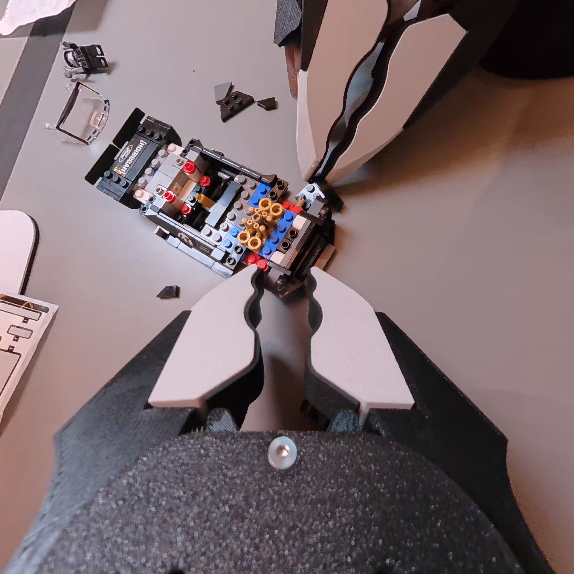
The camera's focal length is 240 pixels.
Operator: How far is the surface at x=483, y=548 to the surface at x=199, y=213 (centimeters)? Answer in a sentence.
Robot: The distance is about 18.3 cm.
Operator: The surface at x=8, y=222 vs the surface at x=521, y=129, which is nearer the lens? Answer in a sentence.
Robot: The nearer one is the surface at x=521, y=129.
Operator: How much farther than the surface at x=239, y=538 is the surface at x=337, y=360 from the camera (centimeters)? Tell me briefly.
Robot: Approximately 3.5 cm.
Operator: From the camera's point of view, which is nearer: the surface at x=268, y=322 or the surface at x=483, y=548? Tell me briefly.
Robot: Looks like the surface at x=483, y=548.
